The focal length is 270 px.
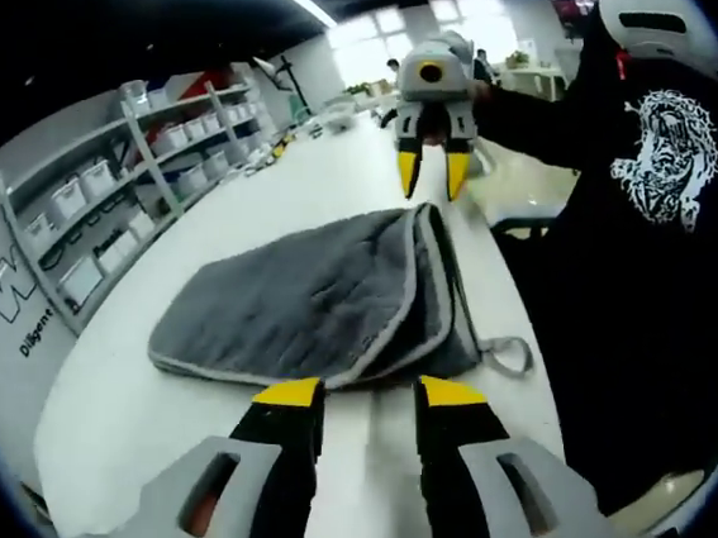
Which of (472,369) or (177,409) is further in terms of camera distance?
(177,409)

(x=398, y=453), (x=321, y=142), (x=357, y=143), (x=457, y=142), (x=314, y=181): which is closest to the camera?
(x=398, y=453)

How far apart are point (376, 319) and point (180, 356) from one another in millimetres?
204

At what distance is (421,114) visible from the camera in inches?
10.20

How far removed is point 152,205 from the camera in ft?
7.73

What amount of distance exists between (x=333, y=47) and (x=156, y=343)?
6061 millimetres

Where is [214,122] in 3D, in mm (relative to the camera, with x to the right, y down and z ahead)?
(-1913, -1904, 2785)

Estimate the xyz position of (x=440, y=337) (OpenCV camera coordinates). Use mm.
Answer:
(46, 39, 147)

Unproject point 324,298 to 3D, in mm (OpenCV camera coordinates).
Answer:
(-23, 20, 182)

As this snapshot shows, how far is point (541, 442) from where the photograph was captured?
0.298 ft

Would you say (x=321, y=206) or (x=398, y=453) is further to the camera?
(x=321, y=206)

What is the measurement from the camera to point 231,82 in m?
3.59

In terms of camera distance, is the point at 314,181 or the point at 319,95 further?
the point at 319,95

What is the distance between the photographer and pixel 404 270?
0.19 m

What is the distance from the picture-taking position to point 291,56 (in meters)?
4.26

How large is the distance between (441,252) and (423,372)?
87 millimetres

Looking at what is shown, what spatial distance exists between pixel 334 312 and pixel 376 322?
3.6 cm

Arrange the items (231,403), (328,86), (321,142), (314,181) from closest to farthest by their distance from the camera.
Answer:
(231,403) → (314,181) → (321,142) → (328,86)

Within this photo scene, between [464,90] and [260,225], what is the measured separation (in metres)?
0.40

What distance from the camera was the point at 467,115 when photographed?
0.780 ft

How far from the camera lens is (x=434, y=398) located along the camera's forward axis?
95 millimetres

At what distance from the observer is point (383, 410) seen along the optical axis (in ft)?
0.47

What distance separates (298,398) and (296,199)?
46.9 cm
